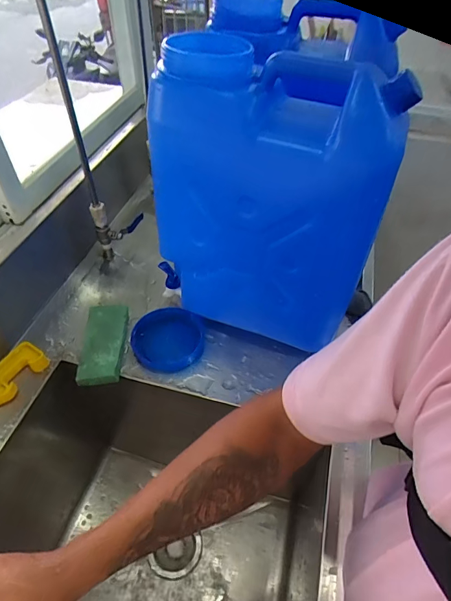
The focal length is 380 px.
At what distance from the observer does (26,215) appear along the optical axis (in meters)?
0.688

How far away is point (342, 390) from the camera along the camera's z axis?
0.967 feet

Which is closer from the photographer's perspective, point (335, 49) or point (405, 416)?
point (405, 416)

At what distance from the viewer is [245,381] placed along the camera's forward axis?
63.4cm

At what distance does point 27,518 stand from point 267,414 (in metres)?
0.811

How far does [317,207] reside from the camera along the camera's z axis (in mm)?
469

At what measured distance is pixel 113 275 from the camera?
0.790m

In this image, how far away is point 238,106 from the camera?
0.444m

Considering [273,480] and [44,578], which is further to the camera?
[273,480]

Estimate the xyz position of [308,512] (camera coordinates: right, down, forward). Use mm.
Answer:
(182, 463, 838)

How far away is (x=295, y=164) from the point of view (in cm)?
44.8

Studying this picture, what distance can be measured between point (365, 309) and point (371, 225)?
26.9 cm

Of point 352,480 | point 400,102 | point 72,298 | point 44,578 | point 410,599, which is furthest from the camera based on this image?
point 72,298

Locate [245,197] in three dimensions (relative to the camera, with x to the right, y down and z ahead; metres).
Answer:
(0.025, -0.129, 0.484)

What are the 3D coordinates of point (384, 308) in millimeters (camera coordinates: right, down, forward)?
(115, 6, 277)

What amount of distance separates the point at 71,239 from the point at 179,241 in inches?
10.56

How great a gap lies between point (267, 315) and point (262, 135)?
27.3 centimetres

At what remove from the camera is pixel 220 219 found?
0.517 meters

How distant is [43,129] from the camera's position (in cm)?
92.1

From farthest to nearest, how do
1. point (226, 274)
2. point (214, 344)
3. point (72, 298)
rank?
1. point (72, 298)
2. point (214, 344)
3. point (226, 274)

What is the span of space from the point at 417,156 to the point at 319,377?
84.4cm

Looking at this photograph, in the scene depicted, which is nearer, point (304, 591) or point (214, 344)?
point (214, 344)

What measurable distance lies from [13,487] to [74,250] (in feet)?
1.813
